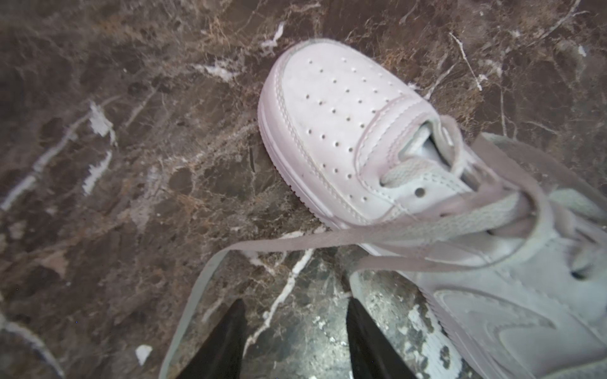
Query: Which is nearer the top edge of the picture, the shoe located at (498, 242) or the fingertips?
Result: the shoe located at (498, 242)
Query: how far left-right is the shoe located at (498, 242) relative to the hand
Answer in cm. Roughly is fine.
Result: right by 8 centimetres
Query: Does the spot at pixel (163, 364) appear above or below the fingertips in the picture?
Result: below
